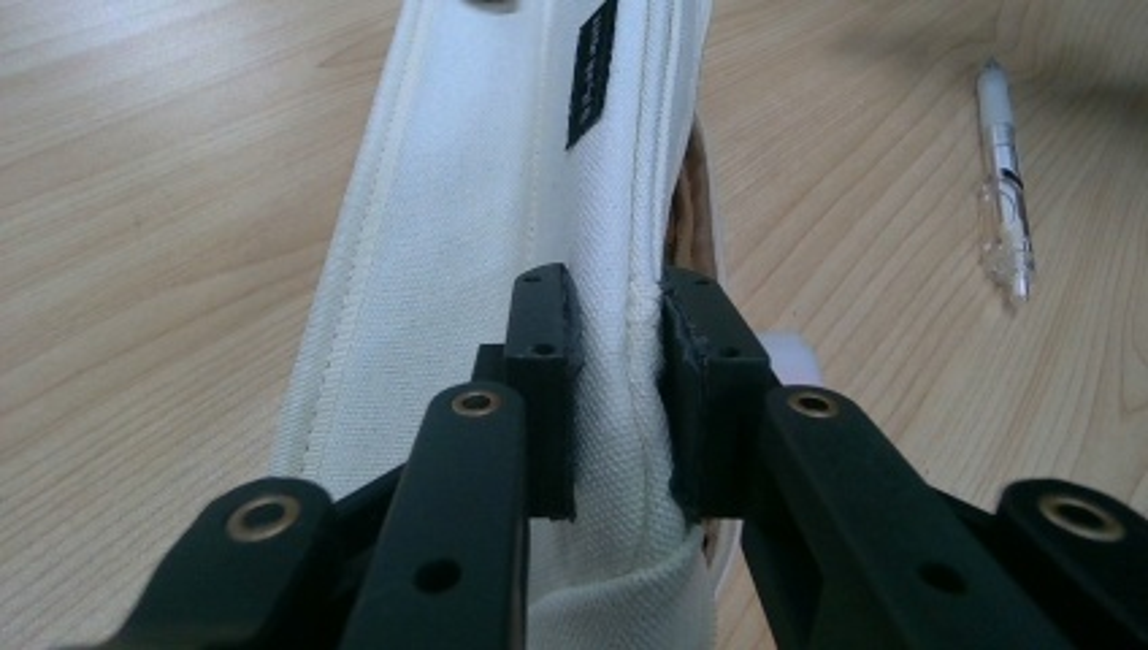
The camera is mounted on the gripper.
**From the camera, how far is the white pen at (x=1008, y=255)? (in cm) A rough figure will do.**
Roughly 22 cm.

